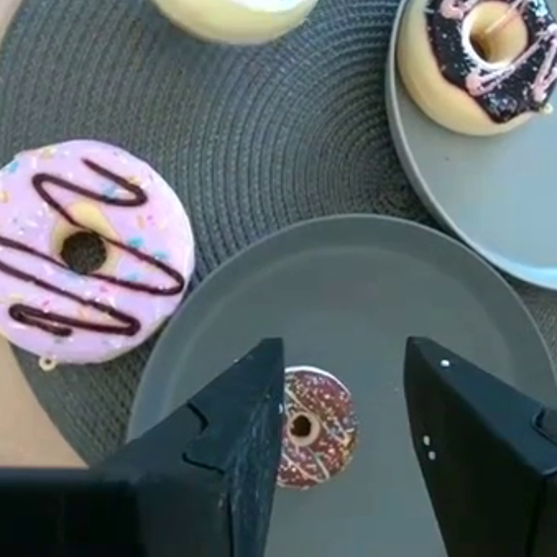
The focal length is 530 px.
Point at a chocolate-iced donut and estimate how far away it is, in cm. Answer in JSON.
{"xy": [480, 33], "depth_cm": 25.5}
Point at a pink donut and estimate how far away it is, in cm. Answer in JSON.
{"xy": [74, 189], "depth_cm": 19.2}
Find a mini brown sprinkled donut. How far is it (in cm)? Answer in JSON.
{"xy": [319, 432], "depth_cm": 21.7}
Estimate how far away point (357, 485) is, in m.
0.238
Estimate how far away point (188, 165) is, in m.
0.233
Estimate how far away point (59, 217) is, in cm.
19.2
